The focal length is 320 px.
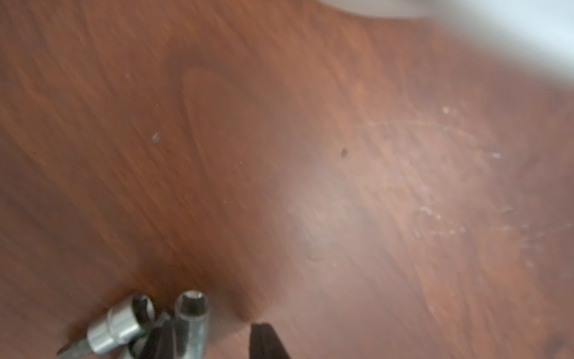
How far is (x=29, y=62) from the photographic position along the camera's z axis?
68 mm

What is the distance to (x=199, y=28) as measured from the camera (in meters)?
0.07

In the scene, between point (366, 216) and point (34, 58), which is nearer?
point (34, 58)

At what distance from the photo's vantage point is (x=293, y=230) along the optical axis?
10.0 cm

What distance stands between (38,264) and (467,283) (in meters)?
0.14

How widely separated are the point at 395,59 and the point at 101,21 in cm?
7.5

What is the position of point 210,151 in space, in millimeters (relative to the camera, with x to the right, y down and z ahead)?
(-22, -7, 87)

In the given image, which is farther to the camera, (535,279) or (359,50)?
(535,279)

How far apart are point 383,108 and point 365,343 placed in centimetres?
7.5

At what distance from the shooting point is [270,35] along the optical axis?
8.0 cm

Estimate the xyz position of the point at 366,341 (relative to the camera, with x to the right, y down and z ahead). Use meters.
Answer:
(0.025, 0.050, 0.122)

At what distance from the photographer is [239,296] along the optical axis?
0.344 feet

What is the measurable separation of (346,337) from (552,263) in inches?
2.61

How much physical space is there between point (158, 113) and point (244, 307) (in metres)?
0.06

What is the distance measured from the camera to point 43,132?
75 mm

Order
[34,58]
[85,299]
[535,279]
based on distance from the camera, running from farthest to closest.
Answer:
[535,279]
[85,299]
[34,58]

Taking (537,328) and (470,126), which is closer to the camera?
(470,126)

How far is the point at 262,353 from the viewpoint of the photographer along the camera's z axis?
8.3 cm

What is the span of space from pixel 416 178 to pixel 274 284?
0.05m

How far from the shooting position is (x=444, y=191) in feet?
0.35

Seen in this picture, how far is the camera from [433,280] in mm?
118

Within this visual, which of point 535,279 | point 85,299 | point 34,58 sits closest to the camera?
point 34,58

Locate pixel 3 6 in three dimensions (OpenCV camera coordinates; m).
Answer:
(-0.069, -0.039, 0.063)
